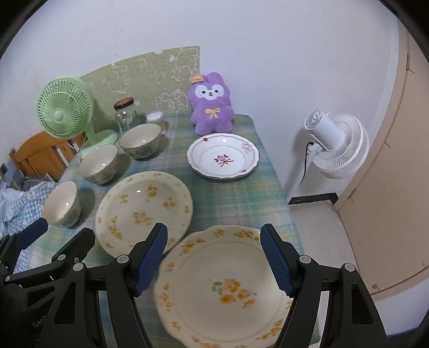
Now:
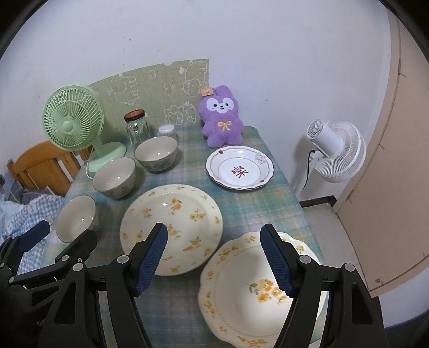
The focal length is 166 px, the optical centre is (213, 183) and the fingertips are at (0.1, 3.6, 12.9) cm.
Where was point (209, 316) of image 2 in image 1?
[164, 309]
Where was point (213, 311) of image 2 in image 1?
[169, 305]
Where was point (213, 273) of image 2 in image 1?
[174, 265]
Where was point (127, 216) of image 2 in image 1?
[104, 201]
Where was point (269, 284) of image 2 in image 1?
[236, 285]
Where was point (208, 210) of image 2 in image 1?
[180, 198]
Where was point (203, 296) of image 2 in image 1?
[159, 287]
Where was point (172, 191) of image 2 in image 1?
[148, 177]
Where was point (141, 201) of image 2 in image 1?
[118, 187]
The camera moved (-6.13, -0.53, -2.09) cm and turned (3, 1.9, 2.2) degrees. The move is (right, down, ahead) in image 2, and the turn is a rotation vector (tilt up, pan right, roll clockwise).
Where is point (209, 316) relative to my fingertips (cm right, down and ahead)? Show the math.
Match in image 1: (164, 309)
Lens distortion: too large to triangulate
Estimated depth: about 17.4 cm
Right of the camera: about -0.5 cm
Down from the camera: about 18.5 cm
From the fingertips = (right, down, depth) - fingertips = (-0.5, 18.5, 17.4) - (0.1, 3.6, 12.9) = (-0.6, 14.9, 4.5) cm
Between the fingers? no
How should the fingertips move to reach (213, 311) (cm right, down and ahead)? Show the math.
Match in image 1: (169, 305)
Lens distortion: too large to triangulate
Estimated depth: about 18.1 cm
Right of the camera: about 0.0 cm
Down from the camera: about 18.1 cm
From the fingertips = (right, down, depth) - fingertips = (0.0, 18.1, 18.1) - (0.1, 3.6, 12.9) = (-0.1, 14.5, 5.2) cm
Between the fingers? no
